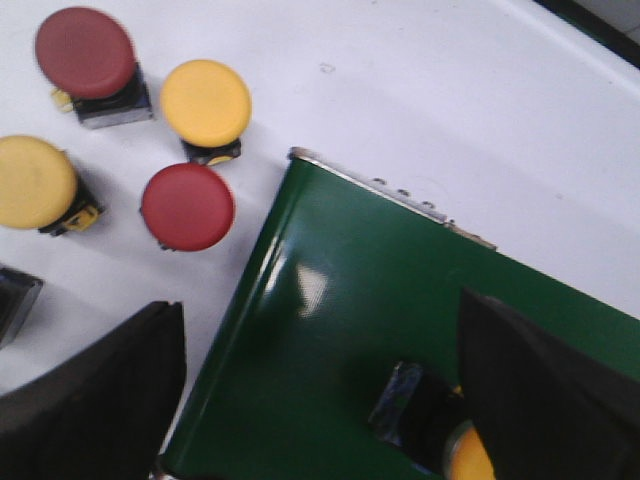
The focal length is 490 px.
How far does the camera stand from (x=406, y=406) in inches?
8.80

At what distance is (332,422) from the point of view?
22.4cm

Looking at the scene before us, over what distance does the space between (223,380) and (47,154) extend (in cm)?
11.8

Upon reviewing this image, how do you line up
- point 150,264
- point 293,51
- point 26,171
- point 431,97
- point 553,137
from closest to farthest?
point 26,171, point 150,264, point 293,51, point 431,97, point 553,137

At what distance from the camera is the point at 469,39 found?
330mm

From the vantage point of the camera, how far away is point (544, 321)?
25.3 cm

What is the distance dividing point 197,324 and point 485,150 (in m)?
0.21

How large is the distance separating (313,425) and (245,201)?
0.422 feet

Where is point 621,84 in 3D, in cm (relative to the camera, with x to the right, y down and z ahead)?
(21.8, -9.7, 35.8)

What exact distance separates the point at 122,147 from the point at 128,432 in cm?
21.7

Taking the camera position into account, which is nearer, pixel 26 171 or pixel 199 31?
pixel 26 171

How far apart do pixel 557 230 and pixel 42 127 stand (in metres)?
0.33

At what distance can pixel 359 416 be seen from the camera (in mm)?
228

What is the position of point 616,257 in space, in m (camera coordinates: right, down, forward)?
(0.209, 0.028, 0.350)

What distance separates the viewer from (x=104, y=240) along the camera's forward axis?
26.9cm

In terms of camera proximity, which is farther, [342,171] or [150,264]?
[150,264]

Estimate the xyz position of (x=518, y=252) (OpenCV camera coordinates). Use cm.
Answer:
(13.2, 2.3, 33.0)

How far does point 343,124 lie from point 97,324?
0.594ft

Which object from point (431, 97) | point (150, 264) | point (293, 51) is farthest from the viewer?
point (431, 97)

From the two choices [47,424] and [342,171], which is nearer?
[47,424]

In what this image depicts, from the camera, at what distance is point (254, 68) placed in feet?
0.96

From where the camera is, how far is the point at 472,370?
0.11 meters

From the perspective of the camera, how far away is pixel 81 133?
10.61 inches
